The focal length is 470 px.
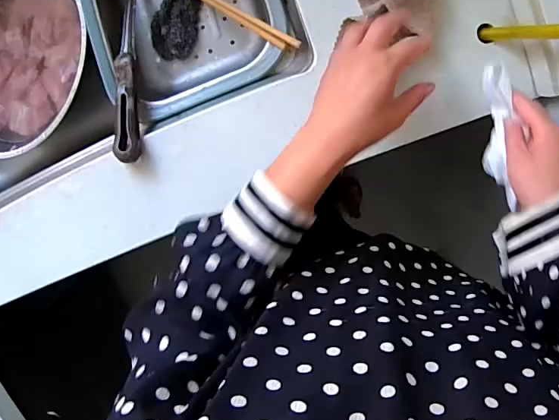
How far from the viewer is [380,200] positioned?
1.321m

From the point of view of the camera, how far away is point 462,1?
450mm

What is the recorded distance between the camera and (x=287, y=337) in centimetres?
30.1

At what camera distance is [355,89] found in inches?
13.79

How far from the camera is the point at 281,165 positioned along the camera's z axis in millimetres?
359

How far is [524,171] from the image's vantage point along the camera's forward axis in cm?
35.1

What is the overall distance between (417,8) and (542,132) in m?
0.180

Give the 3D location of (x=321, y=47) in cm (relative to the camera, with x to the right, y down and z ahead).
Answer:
(3.9, -16.9, 46.6)

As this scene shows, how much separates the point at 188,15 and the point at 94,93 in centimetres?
16.5

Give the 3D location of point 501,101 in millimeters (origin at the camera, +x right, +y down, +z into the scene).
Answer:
(197, -99, 377)

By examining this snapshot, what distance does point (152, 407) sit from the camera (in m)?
0.245

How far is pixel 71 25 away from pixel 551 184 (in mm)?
665

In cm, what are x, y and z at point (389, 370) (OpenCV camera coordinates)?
(6.2, 9.6, 26.1)

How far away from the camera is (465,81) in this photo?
1.525ft

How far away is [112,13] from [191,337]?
0.402m

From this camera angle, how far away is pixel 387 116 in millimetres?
354
